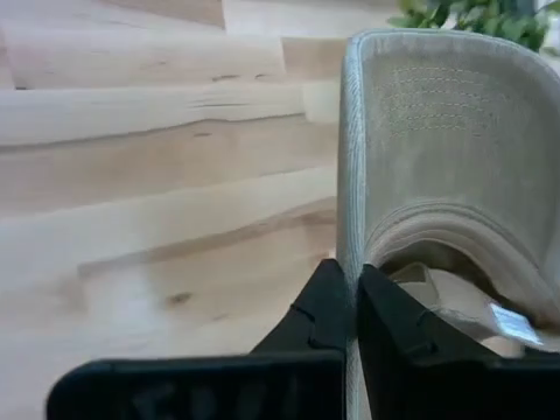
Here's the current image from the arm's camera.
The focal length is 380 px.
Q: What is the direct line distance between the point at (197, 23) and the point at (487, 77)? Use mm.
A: 263
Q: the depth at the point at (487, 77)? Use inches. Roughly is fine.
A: 6
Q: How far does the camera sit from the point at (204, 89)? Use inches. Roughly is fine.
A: 13
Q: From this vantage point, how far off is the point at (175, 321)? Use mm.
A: 330
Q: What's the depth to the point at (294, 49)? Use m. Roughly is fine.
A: 0.37
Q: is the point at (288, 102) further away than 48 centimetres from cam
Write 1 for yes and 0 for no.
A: 0
